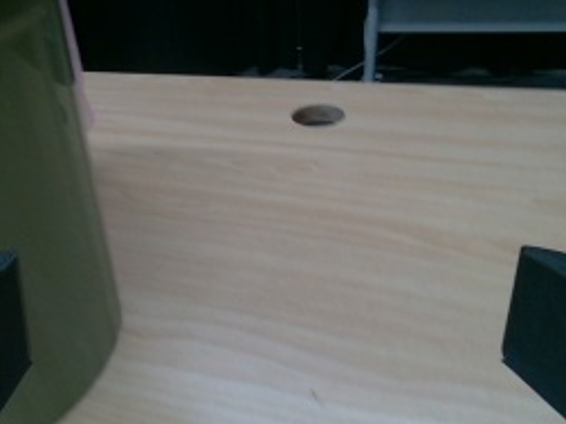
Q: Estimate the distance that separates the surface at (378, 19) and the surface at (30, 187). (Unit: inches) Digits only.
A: 77.2
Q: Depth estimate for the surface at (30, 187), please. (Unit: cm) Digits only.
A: 16.6
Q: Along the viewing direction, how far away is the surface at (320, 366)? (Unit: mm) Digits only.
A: 240
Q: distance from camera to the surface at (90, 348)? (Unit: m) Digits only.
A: 0.225
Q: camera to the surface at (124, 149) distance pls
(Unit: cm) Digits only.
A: 43.5
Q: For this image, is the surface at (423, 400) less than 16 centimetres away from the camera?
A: No
